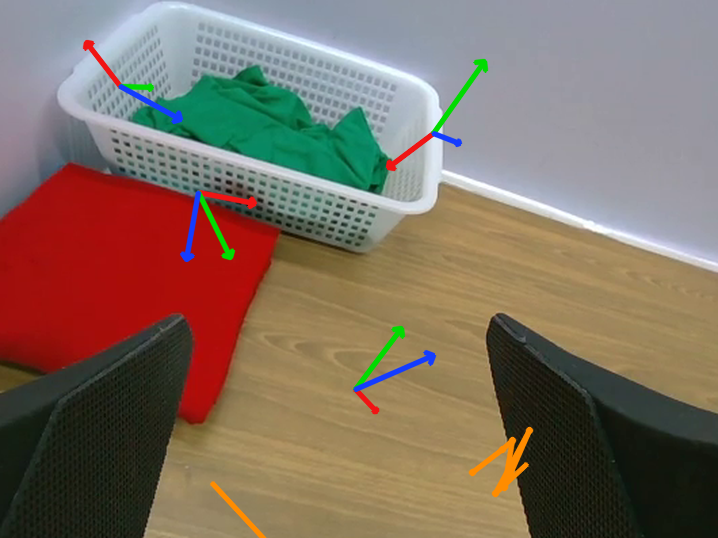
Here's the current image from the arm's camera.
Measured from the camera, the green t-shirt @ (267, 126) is 614 millimetres away.
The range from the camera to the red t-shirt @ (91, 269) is 404 millimetres.
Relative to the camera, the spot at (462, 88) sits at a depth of 642 millimetres.
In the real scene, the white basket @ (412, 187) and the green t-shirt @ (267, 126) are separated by 200 millimetres, point to point.
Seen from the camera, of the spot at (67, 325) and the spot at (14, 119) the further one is the spot at (14, 119).
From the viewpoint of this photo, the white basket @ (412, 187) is 526 millimetres away.
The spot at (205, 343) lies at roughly 394 millimetres from the camera.
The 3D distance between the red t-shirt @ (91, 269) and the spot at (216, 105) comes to 279 millimetres.
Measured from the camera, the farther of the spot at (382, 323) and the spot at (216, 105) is the spot at (216, 105).
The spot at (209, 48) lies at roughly 634 millimetres from the camera.
